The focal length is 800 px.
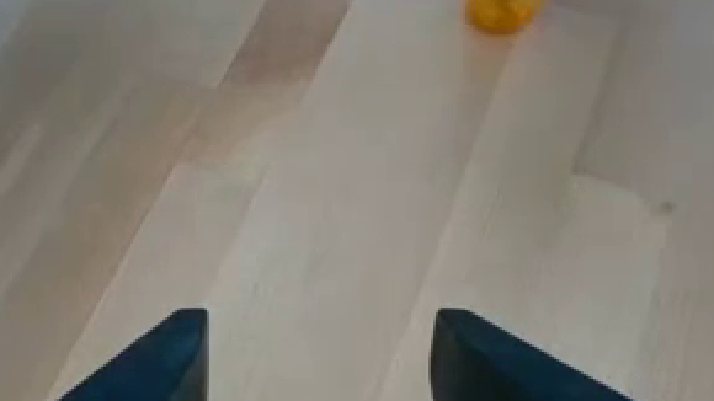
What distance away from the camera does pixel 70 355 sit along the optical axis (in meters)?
0.361

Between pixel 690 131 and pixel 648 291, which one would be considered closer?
pixel 648 291

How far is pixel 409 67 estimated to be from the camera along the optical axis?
0.436 m

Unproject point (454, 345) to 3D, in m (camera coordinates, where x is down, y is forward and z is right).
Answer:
(0.018, 0.098, 0.011)

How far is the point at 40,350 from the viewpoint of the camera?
36.2 cm

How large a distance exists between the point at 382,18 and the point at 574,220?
0.156m

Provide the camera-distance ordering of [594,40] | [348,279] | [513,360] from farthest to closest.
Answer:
[594,40] → [348,279] → [513,360]

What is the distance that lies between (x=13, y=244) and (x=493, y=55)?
0.890 feet

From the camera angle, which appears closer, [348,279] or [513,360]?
[513,360]

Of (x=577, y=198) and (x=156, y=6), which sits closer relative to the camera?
(x=577, y=198)

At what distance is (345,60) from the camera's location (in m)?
0.441

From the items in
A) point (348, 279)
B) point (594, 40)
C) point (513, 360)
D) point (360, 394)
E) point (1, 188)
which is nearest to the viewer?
point (513, 360)

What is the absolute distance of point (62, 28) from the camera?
0.463m

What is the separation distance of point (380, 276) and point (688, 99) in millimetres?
179

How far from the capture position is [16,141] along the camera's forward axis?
16.68 inches

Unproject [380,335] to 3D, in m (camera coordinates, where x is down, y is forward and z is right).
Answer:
(0.061, 0.363, 0.009)

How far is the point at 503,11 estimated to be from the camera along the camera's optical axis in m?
0.428

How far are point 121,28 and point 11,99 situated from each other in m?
0.077

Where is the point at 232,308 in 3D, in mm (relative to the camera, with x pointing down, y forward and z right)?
(51, 371, -60)

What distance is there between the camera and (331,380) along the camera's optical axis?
13.89 inches

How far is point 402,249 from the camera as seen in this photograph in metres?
0.383

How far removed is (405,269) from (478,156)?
0.072m

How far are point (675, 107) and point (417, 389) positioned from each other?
194 millimetres
